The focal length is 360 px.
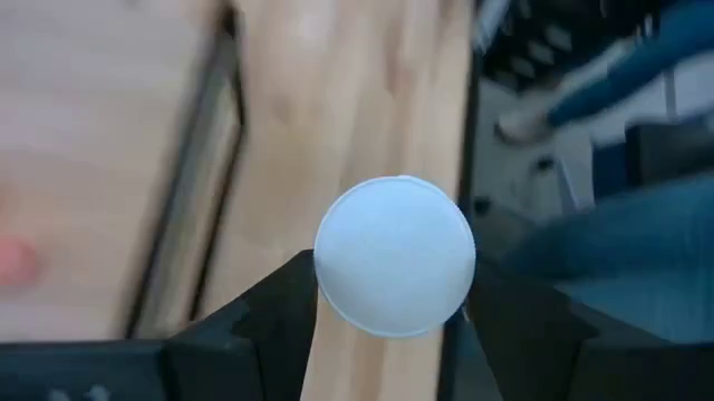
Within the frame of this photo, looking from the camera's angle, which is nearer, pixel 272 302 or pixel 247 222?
pixel 272 302

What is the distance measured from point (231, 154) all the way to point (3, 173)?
7.46 inches

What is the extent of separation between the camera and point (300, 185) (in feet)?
1.246

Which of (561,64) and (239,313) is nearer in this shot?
(239,313)

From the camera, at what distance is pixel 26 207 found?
0.610 feet

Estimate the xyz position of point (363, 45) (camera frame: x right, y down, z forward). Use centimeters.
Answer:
(0.4, -19.3, 43.7)

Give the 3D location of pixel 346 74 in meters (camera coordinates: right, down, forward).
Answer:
(-0.016, -0.152, 0.422)

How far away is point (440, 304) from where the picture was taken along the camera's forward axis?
0.320 ft

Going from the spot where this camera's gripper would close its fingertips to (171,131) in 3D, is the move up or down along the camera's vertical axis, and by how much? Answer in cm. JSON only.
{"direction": "up", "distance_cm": 6.2}

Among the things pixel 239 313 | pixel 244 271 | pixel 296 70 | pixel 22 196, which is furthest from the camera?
pixel 296 70

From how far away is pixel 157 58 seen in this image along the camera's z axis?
221 mm

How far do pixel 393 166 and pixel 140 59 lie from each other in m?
0.266

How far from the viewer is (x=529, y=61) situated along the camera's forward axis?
2.157 feet

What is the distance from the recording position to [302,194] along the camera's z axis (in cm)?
37.9

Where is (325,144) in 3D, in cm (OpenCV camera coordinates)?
(-3.8, -6.5, 39.7)

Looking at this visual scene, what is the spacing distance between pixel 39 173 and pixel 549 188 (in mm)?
1559

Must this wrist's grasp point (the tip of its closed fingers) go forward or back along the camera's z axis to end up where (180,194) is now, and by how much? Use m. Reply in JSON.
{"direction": "forward", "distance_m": 0.099}

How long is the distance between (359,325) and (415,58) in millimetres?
426

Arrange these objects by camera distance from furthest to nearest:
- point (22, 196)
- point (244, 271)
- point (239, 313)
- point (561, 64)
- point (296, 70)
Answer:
point (561, 64), point (296, 70), point (244, 271), point (22, 196), point (239, 313)

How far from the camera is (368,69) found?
0.432 m

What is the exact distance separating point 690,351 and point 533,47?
70.2 cm

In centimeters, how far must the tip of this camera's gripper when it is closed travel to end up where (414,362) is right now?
31.2

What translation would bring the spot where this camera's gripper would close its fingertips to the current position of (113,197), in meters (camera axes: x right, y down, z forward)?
(-0.147, -0.022, 0.089)

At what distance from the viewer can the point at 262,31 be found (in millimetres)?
401

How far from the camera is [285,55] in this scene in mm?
403

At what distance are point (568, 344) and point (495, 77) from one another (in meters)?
0.749

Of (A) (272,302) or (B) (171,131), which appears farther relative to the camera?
(B) (171,131)
